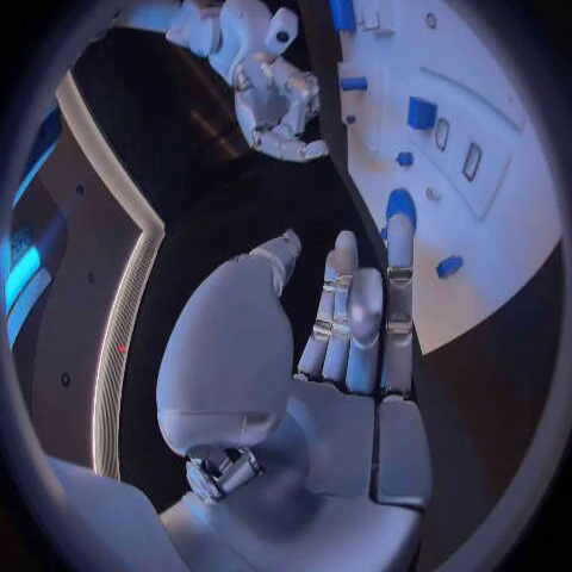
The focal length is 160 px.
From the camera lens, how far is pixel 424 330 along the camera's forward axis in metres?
0.17

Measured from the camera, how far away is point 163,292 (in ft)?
2.87

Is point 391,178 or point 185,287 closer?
point 391,178

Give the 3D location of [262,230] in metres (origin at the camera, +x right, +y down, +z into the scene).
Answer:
(-0.137, -0.224, 0.780)

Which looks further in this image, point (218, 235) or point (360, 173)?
point (218, 235)

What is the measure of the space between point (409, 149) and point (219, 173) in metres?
1.28

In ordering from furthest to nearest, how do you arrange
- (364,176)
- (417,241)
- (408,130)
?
(364,176), (417,241), (408,130)

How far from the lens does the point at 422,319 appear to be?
0.18 m

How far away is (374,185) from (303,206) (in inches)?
20.75

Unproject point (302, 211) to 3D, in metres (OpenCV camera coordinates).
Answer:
(0.057, -0.289, 0.743)

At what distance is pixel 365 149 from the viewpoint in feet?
0.81

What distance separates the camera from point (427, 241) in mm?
148

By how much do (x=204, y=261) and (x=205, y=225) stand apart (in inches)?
11.04

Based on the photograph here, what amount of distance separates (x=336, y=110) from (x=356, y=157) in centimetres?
13.6

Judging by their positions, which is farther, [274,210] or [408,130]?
[274,210]

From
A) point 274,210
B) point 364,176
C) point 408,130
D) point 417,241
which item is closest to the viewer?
point 408,130

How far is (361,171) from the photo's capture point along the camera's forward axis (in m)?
0.29

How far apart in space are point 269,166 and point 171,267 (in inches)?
35.60

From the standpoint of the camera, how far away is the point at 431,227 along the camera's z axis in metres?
0.13

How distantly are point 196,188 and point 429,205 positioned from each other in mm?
1495

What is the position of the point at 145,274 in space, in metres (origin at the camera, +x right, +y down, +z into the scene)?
(-1.220, -0.080, 1.034)

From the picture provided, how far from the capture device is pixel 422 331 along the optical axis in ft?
0.58

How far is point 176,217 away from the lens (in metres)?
1.27
